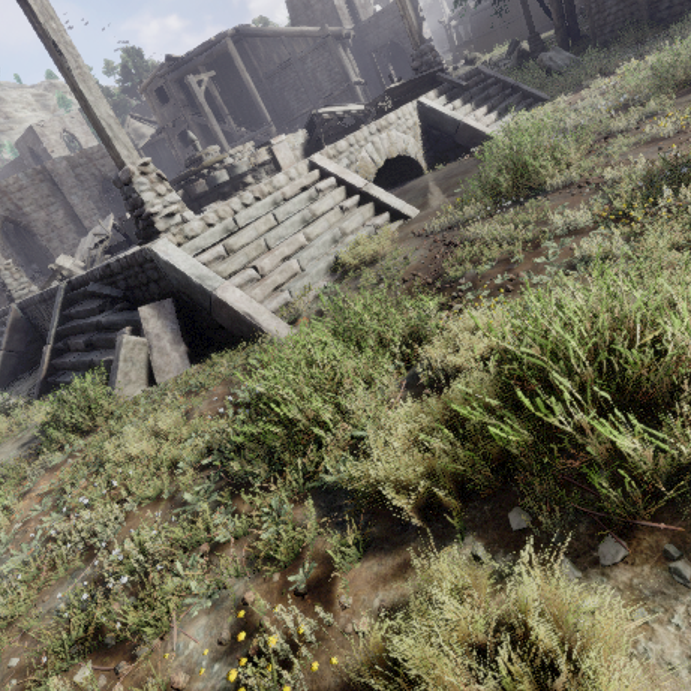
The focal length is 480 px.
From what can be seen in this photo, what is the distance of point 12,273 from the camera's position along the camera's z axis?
46.6 feet

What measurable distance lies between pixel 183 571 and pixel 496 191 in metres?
6.49

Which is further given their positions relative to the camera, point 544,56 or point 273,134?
point 273,134

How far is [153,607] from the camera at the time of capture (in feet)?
8.82

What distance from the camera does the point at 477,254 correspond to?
5293 mm

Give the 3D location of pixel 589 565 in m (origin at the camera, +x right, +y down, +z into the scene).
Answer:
(0.95, 0.85, 1.99)

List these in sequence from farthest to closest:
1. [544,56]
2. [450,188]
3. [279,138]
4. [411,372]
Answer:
[544,56] → [279,138] → [450,188] → [411,372]

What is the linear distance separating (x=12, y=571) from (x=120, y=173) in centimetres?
556

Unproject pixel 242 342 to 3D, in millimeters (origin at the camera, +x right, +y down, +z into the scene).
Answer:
(-1358, -60, 6224)

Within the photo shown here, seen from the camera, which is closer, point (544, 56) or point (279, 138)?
point (279, 138)

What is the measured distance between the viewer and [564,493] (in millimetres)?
2137

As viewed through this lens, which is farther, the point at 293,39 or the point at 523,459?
the point at 293,39

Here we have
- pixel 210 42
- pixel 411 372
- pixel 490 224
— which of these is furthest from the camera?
pixel 210 42

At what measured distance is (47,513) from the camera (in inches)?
177

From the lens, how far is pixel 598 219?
15.6 feet

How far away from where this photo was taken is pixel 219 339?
6.82 metres

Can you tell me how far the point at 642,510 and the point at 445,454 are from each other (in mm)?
857

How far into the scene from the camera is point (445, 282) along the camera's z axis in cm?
531

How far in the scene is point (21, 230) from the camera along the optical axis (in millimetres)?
28129

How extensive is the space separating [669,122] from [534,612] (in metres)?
6.59

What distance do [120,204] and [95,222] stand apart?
21.3 ft

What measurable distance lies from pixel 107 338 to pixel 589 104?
1039 centimetres

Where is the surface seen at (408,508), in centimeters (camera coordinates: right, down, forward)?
(33, 86, 264)
